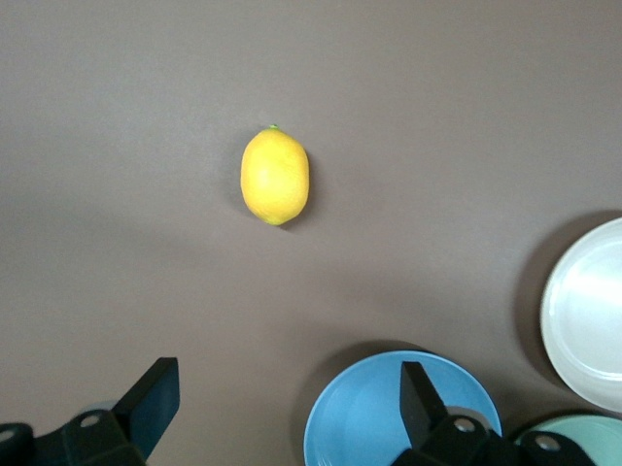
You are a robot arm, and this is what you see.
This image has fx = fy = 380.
the lemon at (275,162) aperture needed: 2.2in.
depth at the lemon at (275,162): 12.2in.
true distance the lemon at (275,162) to the blue plate at (355,426): 11.1in.
